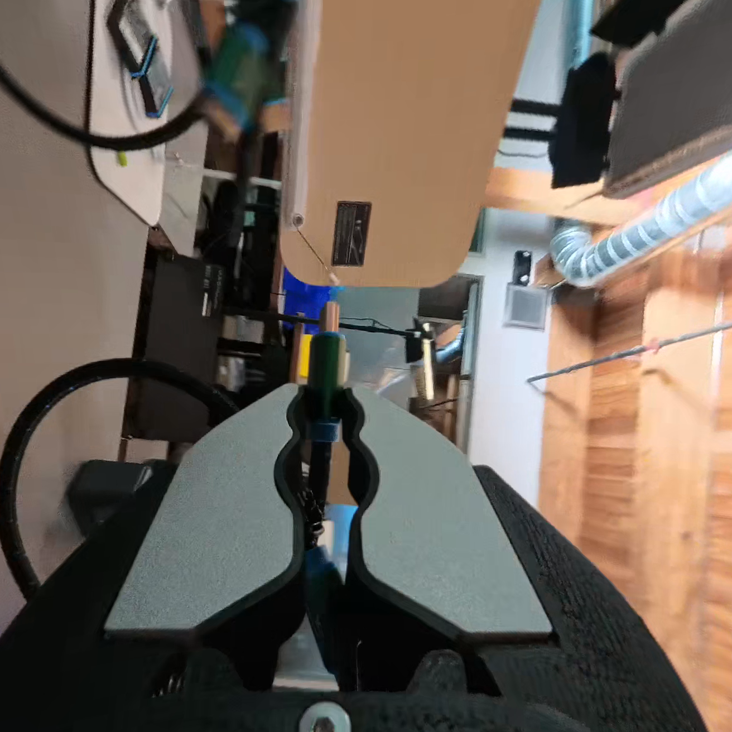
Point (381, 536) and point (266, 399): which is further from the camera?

point (266, 399)

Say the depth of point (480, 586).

approx. 6.8 centimetres

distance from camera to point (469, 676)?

approx. 5.9 centimetres

